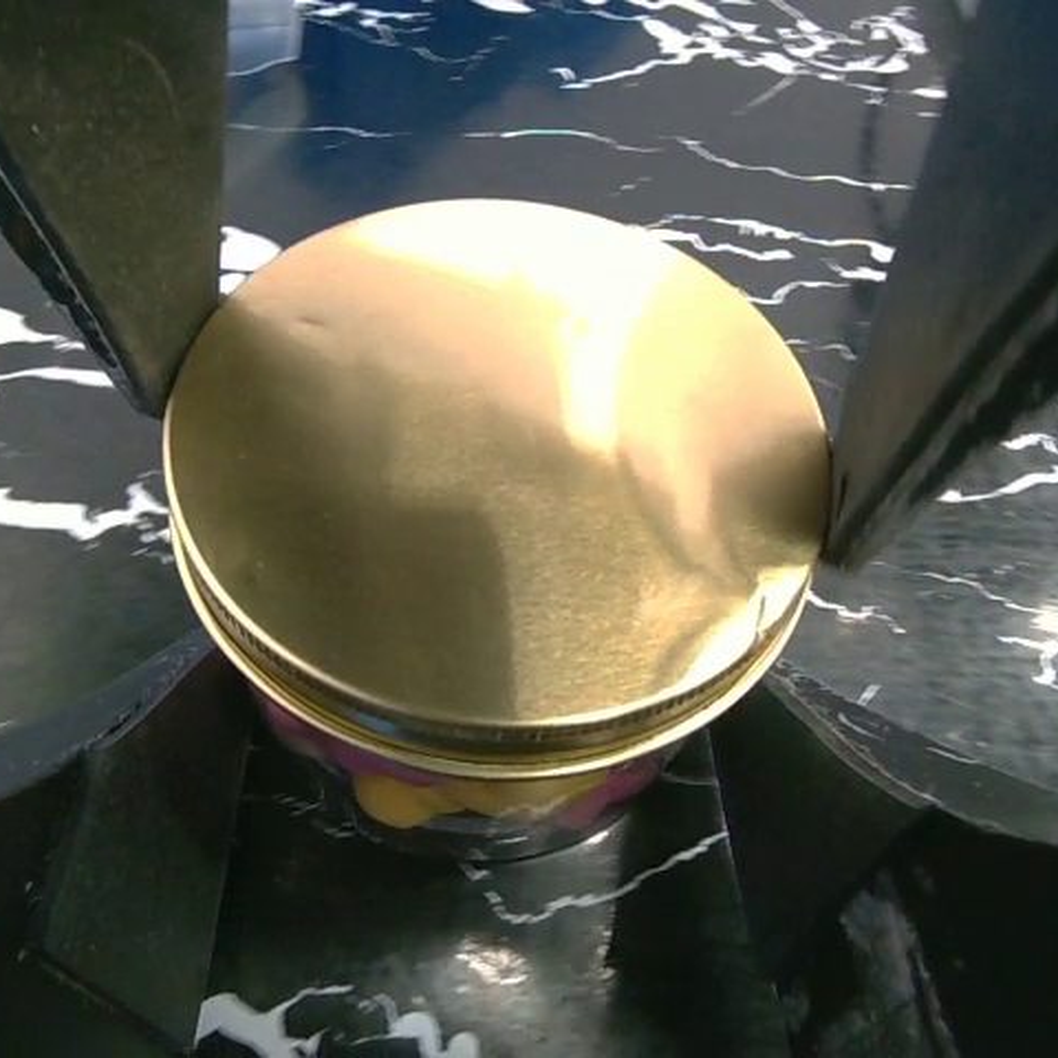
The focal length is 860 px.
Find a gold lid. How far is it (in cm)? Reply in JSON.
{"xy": [497, 457], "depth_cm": 10.0}
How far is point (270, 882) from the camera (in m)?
0.14
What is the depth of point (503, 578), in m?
0.09
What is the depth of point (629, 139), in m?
0.24
